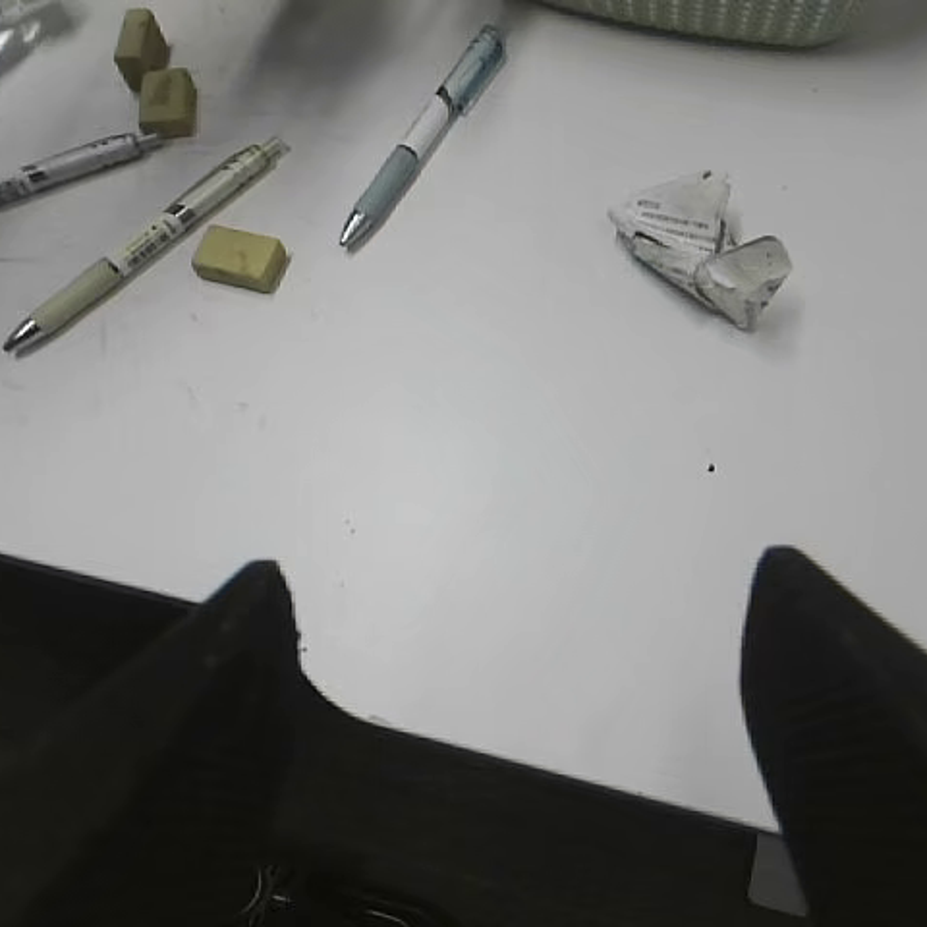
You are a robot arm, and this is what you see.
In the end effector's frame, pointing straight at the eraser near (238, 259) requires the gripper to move down.
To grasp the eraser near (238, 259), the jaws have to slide left.
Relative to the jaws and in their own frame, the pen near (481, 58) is 0.011m left, 0.046m up and 0.372m forward.
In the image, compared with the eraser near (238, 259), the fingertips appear lower.
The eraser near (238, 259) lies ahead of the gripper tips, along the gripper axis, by 0.288m.
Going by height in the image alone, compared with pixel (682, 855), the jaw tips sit higher.
